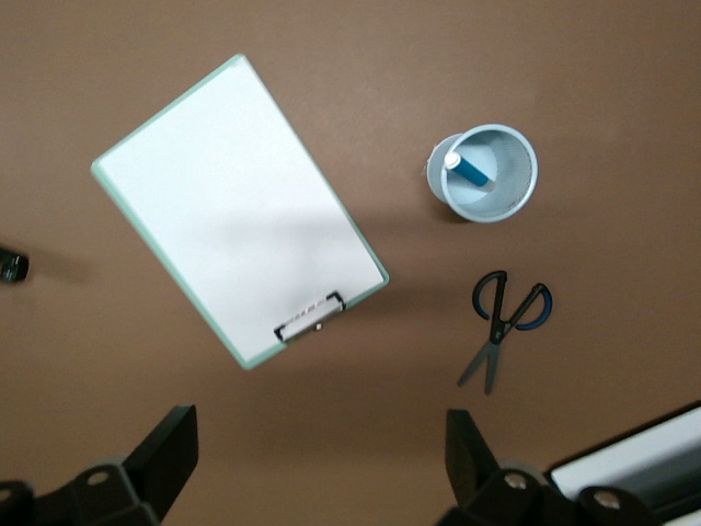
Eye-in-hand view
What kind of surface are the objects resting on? They are resting on a plain brown surface.
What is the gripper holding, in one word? Nothing
Need depth of the spot at (x=374, y=91) from the camera. In millimetres, please. 468
Which object has the greater depth, the blue marker located at (x=471, y=171) or the spot at (x=543, y=277)? spot at (x=543, y=277)
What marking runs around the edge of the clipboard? A pale green border
